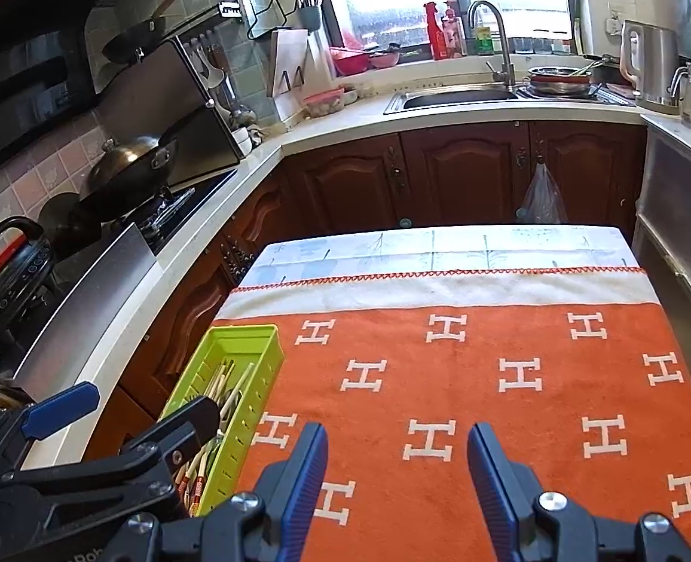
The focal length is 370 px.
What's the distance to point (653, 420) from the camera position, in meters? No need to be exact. I'd say 0.24 metres.
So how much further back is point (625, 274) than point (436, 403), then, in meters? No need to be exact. About 0.06 metres.
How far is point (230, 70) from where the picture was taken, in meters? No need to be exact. Point (230, 70) sits about 1.05 metres away.
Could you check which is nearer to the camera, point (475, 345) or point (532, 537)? I'd say point (532, 537).
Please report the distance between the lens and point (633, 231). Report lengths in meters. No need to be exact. Point (633, 231) sits about 0.93 metres away.
